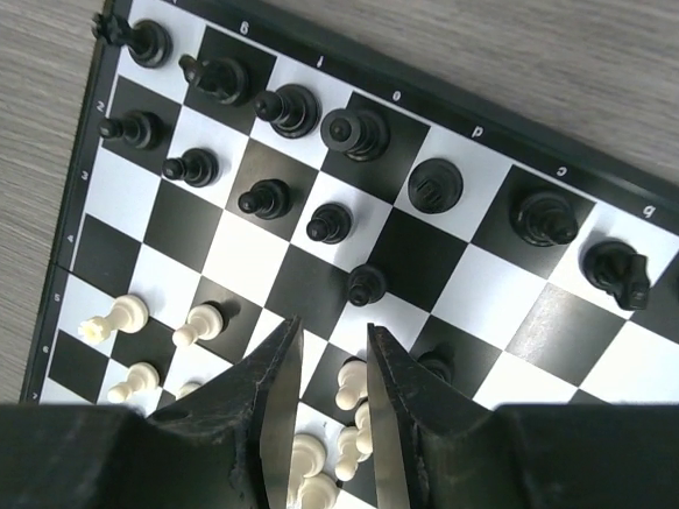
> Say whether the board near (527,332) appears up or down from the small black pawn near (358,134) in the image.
down
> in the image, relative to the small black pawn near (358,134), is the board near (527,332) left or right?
right
